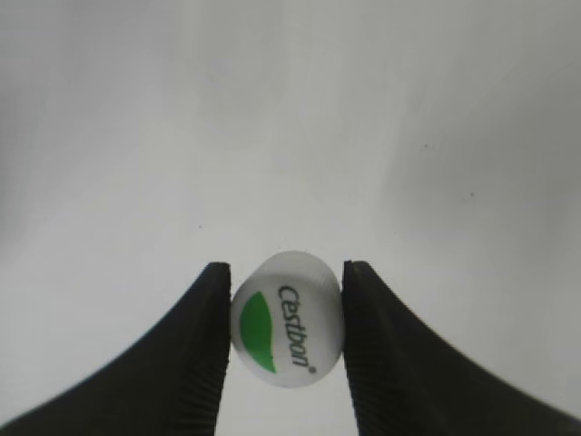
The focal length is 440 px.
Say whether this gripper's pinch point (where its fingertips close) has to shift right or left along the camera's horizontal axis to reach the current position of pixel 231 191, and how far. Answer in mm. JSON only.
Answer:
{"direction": "left", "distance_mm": 23}

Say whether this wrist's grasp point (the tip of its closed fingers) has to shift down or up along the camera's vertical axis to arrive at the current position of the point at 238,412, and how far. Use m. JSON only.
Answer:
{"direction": "down", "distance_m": 0.066}

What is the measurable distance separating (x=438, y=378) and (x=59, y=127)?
6.52 inches

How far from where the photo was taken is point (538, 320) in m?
0.170

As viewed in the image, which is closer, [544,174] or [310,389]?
[544,174]

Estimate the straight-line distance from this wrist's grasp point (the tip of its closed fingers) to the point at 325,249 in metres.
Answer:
0.055

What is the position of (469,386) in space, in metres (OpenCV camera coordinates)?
(0.026, 0.028, 0.067)

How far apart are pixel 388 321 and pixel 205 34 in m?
0.124

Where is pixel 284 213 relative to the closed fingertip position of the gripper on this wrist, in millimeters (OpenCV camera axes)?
(-2, -21, 52)

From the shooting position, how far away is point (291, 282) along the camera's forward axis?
0.108m

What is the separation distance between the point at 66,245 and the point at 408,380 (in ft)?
0.531

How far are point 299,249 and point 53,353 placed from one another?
0.120 meters

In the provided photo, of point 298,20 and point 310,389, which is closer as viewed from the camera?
point 298,20

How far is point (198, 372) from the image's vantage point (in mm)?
78

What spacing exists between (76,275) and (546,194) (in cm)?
18.7

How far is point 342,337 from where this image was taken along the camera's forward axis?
111 millimetres

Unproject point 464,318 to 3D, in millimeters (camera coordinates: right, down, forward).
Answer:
(66, 45, 173)

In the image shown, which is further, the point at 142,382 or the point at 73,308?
the point at 73,308

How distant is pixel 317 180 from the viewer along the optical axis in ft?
0.555

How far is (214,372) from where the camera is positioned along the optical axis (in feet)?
0.309

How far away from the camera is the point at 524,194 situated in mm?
161

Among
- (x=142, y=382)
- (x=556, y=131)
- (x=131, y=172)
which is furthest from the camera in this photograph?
(x=131, y=172)

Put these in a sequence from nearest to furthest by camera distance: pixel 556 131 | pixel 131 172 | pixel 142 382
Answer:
pixel 142 382 < pixel 556 131 < pixel 131 172

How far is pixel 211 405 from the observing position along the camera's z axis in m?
0.092

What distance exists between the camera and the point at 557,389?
0.573ft

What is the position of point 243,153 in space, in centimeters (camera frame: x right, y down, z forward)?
(-1.9, -1.8, 17.0)

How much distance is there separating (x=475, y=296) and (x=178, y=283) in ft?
0.386
